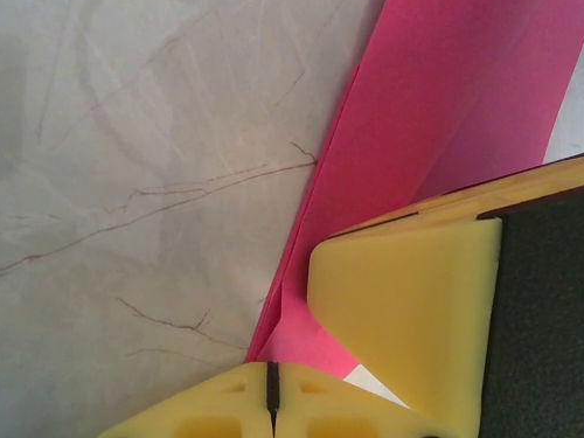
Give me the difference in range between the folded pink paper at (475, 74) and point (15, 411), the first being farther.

0.059 m.

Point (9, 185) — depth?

0.058 m.

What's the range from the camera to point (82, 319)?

0.068 m.

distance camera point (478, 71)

0.124 m.

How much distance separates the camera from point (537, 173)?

0.094 m.

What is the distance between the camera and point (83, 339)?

0.069 m.

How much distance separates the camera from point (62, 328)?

0.066 m.

